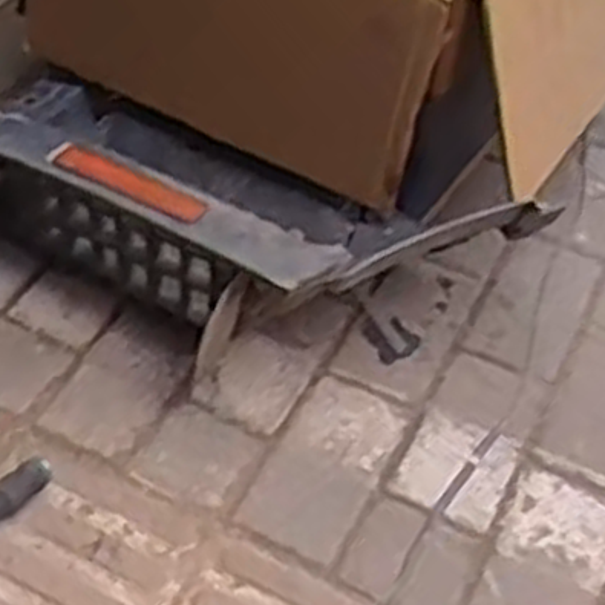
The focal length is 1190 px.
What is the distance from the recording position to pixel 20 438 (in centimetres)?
102.8

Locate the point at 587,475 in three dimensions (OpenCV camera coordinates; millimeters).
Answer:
(245, 150, 1075)

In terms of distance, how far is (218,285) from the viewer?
3.400ft

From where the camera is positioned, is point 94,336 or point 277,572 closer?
point 277,572

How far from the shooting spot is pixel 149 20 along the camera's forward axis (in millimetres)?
1206

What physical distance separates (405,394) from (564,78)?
487 millimetres

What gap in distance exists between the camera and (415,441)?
3.549ft

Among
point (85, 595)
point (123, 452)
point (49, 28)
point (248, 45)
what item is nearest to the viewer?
point (85, 595)

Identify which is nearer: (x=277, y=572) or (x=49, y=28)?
(x=277, y=572)

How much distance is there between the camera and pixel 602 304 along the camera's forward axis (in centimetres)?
121.4

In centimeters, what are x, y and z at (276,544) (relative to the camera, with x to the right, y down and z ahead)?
(-2.2, 19.9, 99.0)

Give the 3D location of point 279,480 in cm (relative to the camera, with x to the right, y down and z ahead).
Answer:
(-2.1, 15.3, 103.2)

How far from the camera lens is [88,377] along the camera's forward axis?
1.105 metres

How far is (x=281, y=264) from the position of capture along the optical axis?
37.81 inches

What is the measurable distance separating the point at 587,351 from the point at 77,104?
565mm

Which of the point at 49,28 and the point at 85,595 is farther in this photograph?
the point at 49,28

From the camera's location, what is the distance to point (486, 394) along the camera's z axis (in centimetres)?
113.5

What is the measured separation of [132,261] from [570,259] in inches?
17.87

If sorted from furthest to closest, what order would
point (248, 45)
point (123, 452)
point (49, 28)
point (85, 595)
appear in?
point (49, 28) > point (248, 45) > point (123, 452) > point (85, 595)

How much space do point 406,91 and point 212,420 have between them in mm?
345

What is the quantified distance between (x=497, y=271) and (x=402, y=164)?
0.171 m

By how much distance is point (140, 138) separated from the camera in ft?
4.024

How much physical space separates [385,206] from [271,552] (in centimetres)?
36.6
